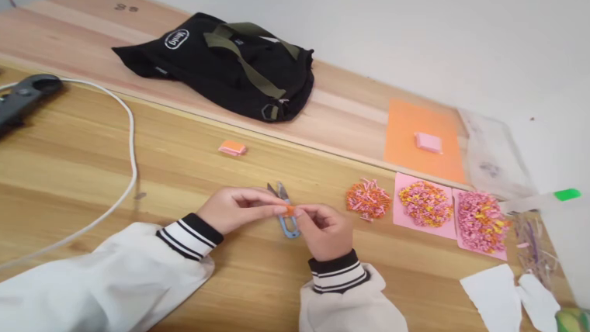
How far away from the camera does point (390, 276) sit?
0.340 m

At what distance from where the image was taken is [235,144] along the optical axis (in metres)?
0.408

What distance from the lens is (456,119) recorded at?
635 millimetres

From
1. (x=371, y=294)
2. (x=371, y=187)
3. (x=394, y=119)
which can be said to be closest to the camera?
(x=371, y=294)

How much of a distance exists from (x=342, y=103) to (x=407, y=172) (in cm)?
25.8

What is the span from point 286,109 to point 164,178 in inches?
10.17

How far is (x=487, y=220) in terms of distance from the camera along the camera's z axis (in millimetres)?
409

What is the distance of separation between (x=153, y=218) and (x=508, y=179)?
2.375 feet

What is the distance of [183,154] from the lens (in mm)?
398

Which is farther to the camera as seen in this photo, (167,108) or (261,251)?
(167,108)

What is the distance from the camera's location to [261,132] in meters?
0.461

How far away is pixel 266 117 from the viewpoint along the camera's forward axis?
0.461 meters

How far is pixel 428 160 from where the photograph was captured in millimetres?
515

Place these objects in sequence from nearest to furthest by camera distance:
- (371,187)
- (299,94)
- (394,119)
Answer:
(371,187)
(299,94)
(394,119)

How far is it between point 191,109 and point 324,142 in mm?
248

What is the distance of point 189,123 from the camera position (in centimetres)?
43.9

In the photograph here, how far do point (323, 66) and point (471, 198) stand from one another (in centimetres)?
54.1

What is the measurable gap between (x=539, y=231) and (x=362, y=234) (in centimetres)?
42.7

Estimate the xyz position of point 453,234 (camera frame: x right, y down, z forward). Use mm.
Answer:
(293, 167, 414)

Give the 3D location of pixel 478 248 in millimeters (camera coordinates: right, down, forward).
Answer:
(331, 198, 399)

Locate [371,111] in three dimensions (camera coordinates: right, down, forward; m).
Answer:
(0.187, -0.175, 0.583)

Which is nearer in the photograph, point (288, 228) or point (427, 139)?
point (288, 228)

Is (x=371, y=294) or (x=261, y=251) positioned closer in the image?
(x=371, y=294)
